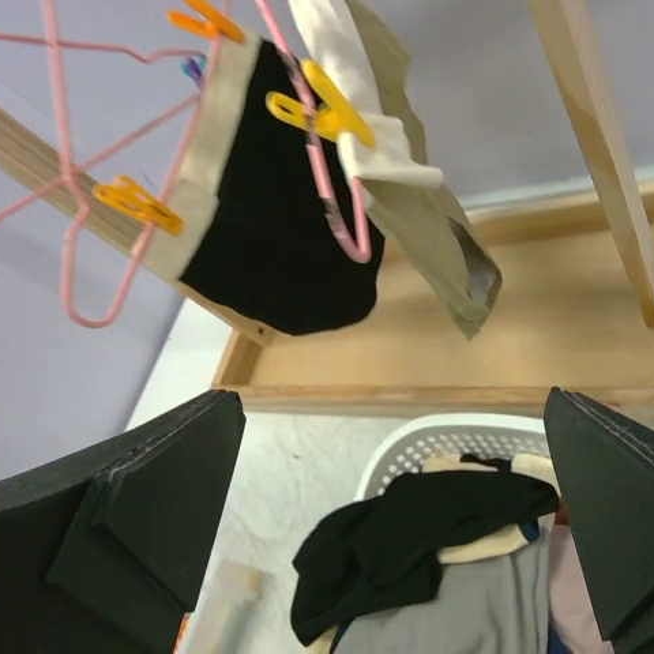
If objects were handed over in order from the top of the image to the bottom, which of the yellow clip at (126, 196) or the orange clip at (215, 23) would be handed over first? the orange clip
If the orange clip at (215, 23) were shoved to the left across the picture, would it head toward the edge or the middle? the edge
